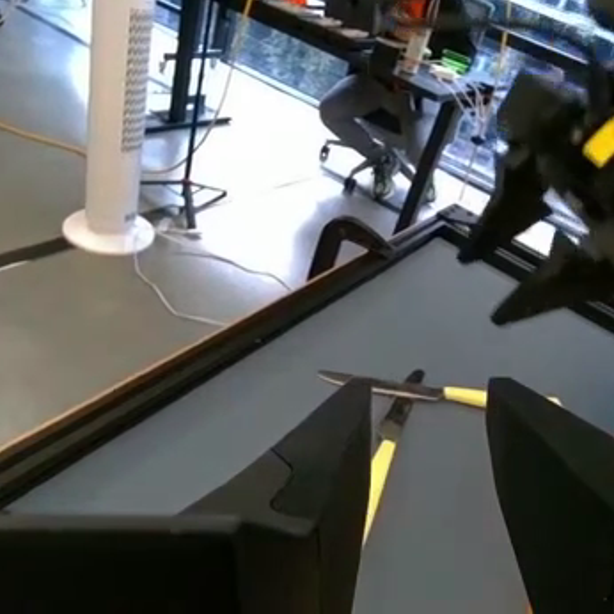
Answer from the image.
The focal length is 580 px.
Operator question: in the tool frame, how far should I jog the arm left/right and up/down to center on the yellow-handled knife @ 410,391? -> right by 1 inch, down by 7 inches
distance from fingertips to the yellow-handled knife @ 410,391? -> roughly 15 inches
